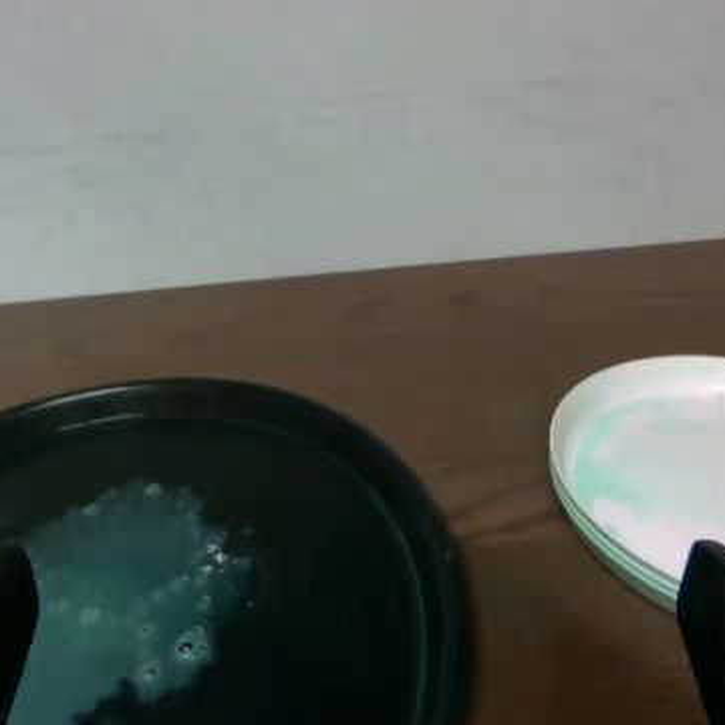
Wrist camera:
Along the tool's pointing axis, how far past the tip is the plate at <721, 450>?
Still 22.4 centimeters.
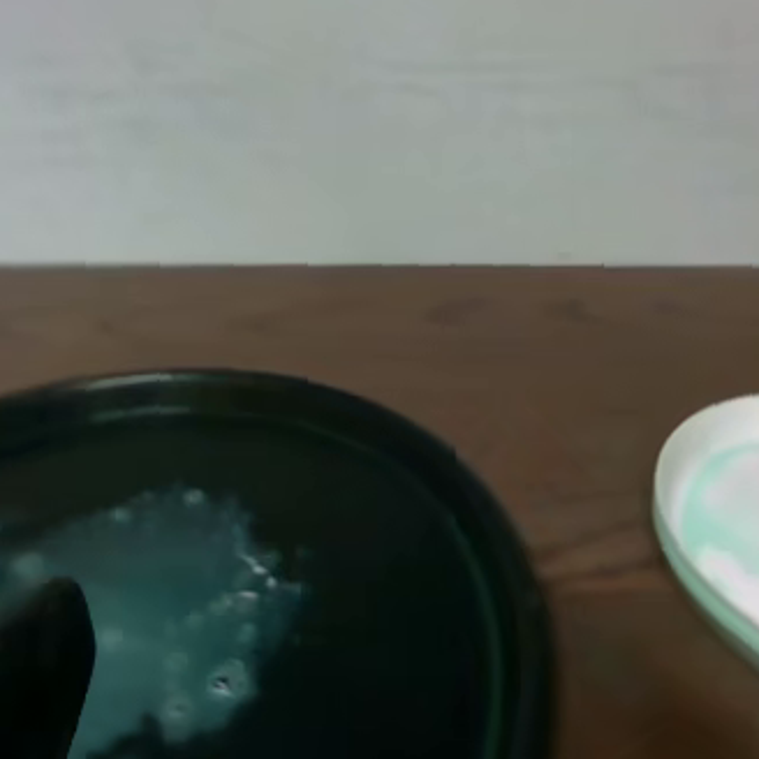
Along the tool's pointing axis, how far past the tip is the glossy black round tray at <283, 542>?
Still 20.4 centimeters.
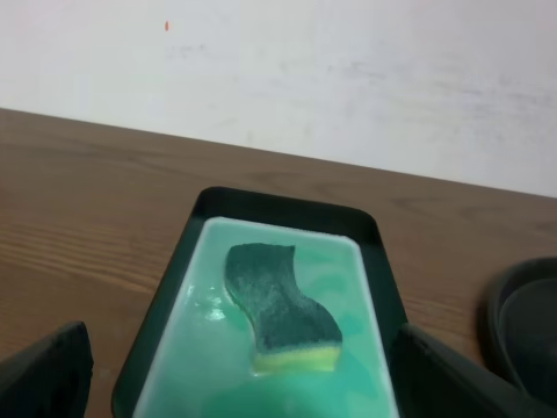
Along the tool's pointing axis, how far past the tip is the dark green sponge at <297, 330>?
Still 13.2 centimeters.
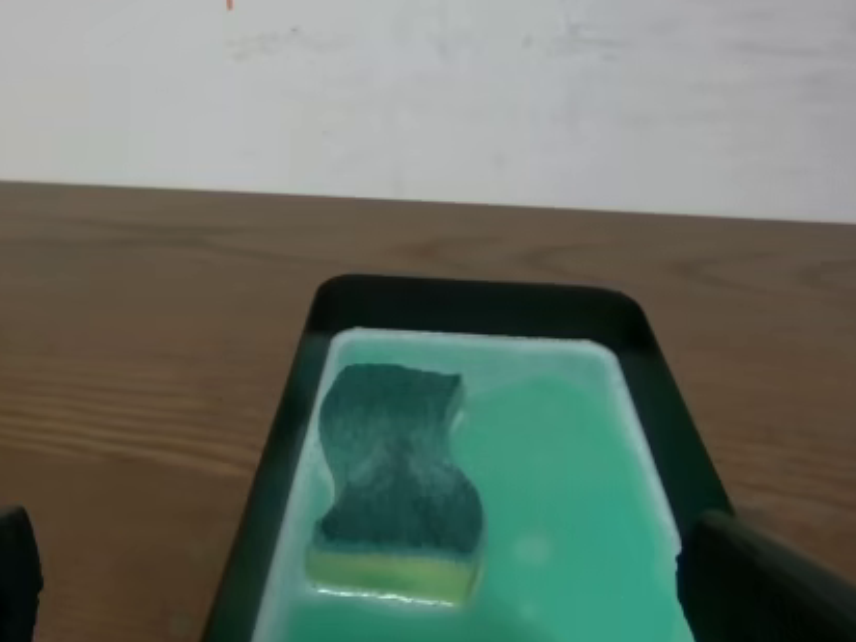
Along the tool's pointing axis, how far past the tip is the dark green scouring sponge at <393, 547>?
Still 14.0 centimeters.
